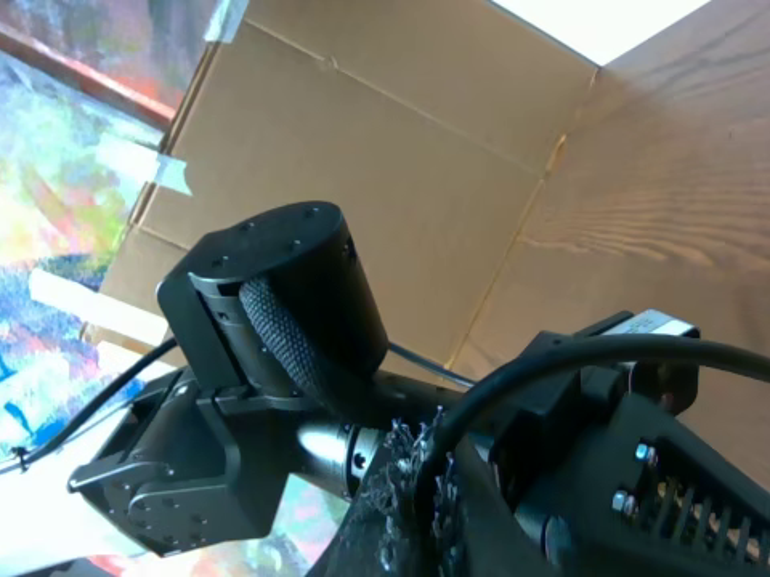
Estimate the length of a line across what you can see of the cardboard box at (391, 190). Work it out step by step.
Actual span ≈ 59.2 cm
Opposite edges: (187, 98), (509, 243)
Apparent span = sqrt((509 - 187)^2 + (243 - 98)^2) = 353 px
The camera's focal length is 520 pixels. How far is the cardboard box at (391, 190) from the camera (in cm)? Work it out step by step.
Distance from the camera = focal length * actual span / apparent span = 520 * 59.2 / 353 = 87.2 cm
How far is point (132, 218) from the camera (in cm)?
85.0
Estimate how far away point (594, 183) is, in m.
0.724
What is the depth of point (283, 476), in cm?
21.0
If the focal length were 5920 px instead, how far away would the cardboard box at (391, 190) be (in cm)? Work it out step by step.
Distance from the camera = focal length * actual span / apparent span = 5920 * 59.2 / 353 = 992.8 cm
